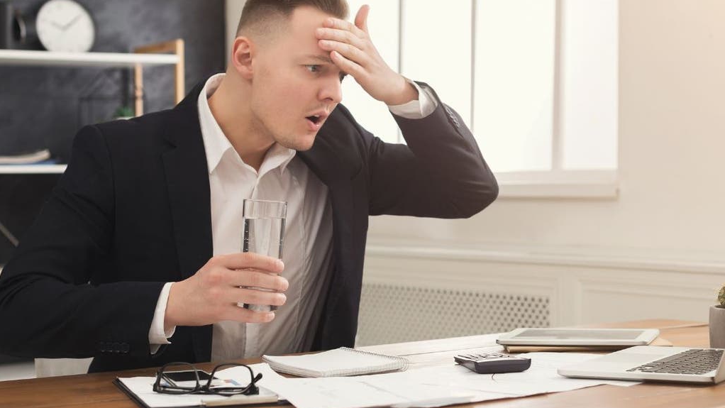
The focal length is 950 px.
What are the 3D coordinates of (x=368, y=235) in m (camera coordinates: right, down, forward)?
(0.03, 0.14, 4.12)

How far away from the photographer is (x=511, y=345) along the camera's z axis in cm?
186

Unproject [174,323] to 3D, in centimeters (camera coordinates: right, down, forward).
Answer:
(-30, 19, 153)

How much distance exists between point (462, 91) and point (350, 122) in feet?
6.10

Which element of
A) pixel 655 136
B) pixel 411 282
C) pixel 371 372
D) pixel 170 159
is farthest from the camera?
pixel 411 282

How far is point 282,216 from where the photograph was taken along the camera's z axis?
4.48 feet

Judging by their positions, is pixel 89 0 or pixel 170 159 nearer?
pixel 170 159

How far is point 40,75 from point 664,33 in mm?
2756

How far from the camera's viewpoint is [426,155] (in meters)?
2.16

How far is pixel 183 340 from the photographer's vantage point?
5.89 feet

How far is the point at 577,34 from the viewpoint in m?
3.54

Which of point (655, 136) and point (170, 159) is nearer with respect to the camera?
point (170, 159)

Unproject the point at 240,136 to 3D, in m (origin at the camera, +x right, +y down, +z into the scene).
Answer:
(-0.26, -0.14, 2.03)

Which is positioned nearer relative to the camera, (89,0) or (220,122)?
(220,122)

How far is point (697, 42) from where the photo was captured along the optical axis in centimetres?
295

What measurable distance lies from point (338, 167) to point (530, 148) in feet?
5.89

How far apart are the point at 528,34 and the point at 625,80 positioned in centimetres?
67

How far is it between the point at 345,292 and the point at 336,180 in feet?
0.82

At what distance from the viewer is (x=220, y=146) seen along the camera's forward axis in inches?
76.5

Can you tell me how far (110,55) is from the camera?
163 inches

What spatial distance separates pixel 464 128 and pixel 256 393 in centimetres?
105

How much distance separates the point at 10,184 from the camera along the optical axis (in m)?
4.31

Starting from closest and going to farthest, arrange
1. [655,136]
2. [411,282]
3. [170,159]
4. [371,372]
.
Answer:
[371,372] → [170,159] → [655,136] → [411,282]
